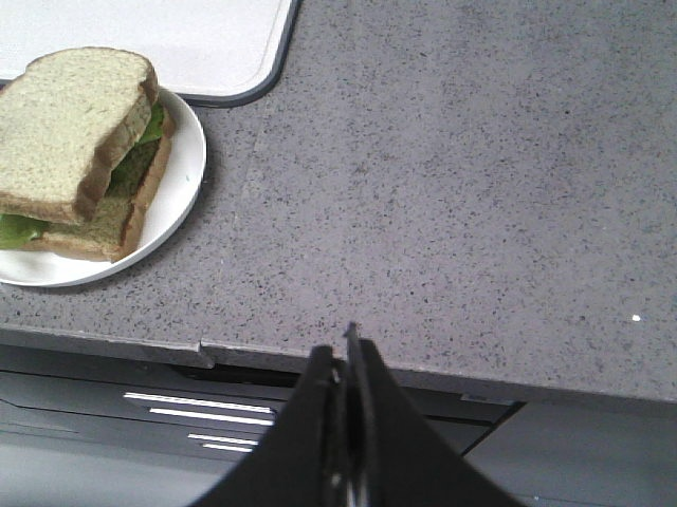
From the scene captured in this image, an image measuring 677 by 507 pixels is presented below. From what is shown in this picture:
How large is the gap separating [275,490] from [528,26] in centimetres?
48.2

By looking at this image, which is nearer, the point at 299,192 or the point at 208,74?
the point at 299,192

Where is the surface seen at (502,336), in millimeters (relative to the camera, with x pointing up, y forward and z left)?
(-58, 316, -101)

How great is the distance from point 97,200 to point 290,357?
14.7 cm

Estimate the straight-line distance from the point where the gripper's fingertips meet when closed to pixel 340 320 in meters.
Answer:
0.210

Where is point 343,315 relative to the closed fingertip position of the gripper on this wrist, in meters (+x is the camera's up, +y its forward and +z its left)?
(-0.015, 0.211, -0.002)

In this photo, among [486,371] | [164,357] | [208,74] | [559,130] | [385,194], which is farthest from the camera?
[208,74]

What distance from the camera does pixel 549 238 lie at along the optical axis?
1.147 feet

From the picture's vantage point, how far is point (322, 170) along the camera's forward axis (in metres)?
0.385

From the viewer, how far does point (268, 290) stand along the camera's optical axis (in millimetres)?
337

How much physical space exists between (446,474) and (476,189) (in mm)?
324

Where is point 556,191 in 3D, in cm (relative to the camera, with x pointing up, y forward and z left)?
(3.5, 36.8, -15.6)

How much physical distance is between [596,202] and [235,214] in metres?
0.251

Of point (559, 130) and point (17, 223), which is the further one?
point (559, 130)

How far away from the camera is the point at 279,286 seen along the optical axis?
13.33 inches

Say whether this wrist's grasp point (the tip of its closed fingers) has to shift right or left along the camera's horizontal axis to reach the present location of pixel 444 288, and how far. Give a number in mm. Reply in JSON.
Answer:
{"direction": "right", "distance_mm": 67}

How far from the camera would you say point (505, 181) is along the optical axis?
0.374 meters

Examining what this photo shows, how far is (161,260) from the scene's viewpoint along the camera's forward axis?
0.351 meters

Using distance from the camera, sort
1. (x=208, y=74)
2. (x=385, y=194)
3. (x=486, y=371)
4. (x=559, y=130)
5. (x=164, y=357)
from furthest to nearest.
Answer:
(x=208, y=74) > (x=559, y=130) > (x=385, y=194) > (x=164, y=357) > (x=486, y=371)

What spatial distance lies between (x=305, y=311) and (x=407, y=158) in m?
0.141

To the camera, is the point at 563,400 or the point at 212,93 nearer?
the point at 563,400

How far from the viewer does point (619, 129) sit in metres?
0.394

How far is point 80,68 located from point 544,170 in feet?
1.091

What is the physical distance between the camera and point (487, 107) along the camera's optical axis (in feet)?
1.348

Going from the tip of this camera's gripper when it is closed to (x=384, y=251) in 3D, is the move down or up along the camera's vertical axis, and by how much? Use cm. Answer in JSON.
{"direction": "up", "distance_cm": 2.5}

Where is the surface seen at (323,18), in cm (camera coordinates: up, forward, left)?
(20.1, 47.2, 1.1)

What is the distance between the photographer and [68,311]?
33.4 centimetres
